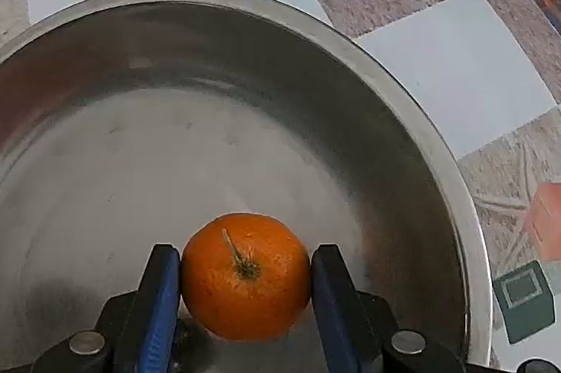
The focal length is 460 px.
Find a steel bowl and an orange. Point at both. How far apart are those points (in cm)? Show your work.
Steel bowl: at (141, 115), depth ≈ 18.4 cm
Orange: at (244, 268), depth ≈ 11.3 cm
Difference across the image ≈ 6.0 cm
Depth difference = 18.4 − 11.3 = 7.1 cm
Total distance = √(difference across the image² + depth difference²) = √(6.0² + 7.1²) = 9.3 cm
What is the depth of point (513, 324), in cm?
12.7
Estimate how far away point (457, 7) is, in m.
0.169
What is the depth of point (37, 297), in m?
0.171
